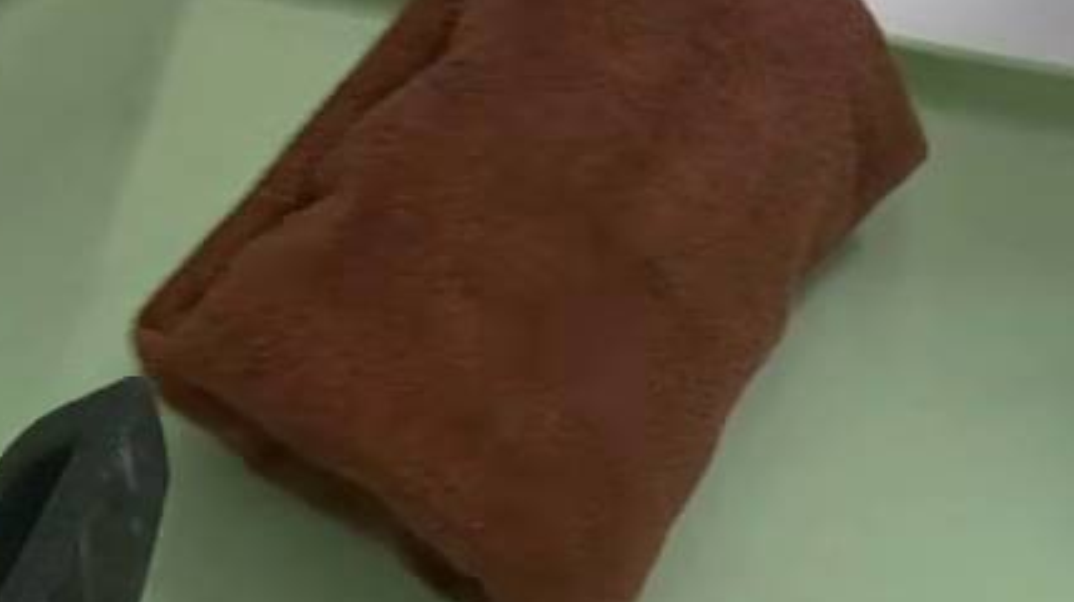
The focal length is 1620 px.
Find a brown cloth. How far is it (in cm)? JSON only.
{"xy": [473, 317], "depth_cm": 22.9}
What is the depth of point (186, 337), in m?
0.24
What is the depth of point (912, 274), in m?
0.31
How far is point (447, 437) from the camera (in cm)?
22.5
